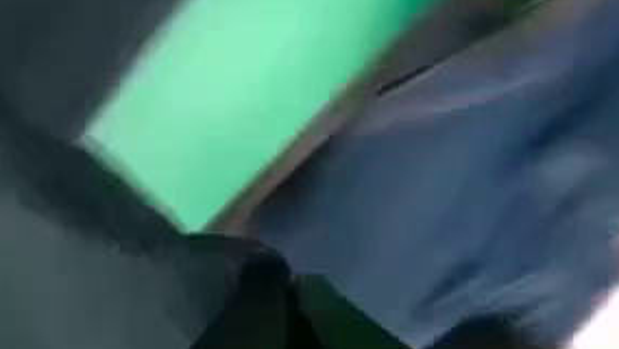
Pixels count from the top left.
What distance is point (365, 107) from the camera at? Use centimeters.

Close to 39.3 cm.

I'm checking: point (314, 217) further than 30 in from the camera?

no

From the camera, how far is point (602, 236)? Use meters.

0.671 m, roughly.

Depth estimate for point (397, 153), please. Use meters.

Estimated at 0.411 m.

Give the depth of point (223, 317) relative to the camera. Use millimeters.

88 mm, roughly.

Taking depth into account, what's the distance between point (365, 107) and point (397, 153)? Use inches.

They're about 1.4 in apart.

